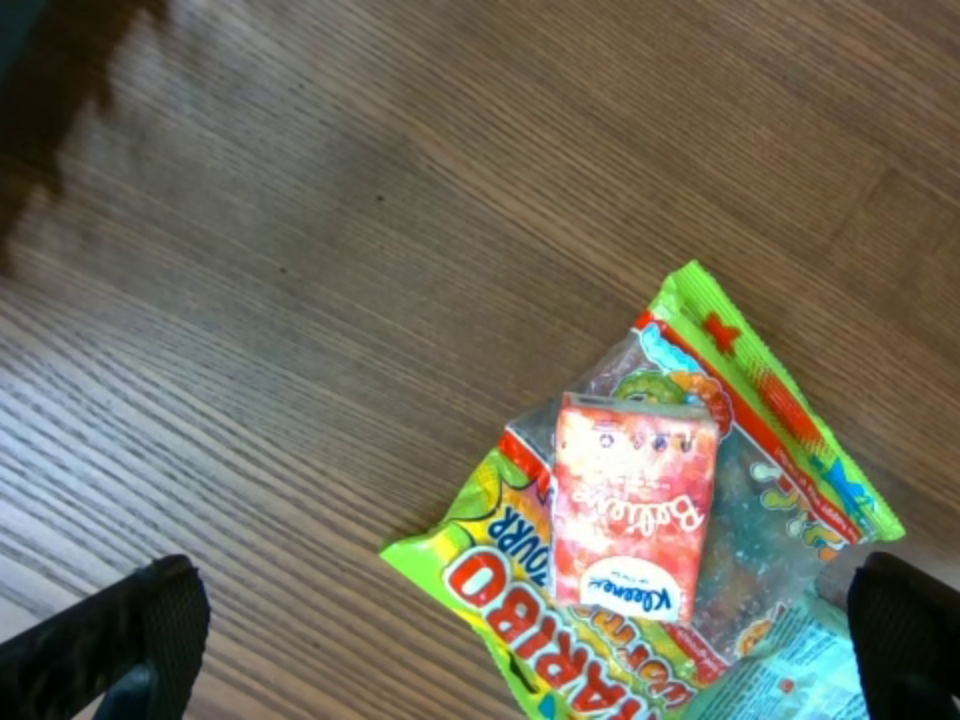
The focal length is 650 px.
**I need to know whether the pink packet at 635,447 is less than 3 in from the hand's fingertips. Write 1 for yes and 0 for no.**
0

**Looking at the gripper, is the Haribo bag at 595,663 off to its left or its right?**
Easy: right.

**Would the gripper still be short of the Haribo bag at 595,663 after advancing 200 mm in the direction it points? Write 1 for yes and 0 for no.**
0

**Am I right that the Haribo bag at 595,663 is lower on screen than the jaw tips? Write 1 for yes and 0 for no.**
1.

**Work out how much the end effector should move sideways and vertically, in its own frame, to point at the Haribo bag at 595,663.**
The sideways and vertical offset from the gripper's axis to the Haribo bag at 595,663 is 1.0 in to the right and 5.6 in down.

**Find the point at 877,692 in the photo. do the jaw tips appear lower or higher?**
In the photo, the jaw tips appear higher than the point at 877,692.

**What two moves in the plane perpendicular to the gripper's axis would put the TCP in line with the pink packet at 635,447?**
You'd move 1.3 in to the right and 1.7 in down.

